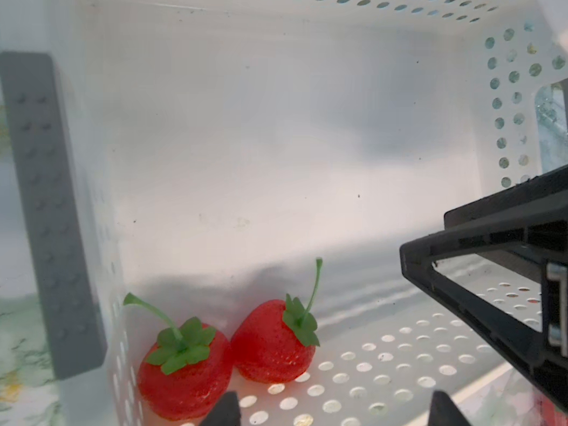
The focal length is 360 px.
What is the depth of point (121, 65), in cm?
17.6
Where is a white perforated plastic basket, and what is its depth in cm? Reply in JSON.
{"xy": [305, 60], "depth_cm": 22.8}
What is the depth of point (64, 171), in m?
0.097
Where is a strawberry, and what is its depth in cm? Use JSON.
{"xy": [275, 341], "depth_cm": 18.5}
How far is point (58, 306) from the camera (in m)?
0.096
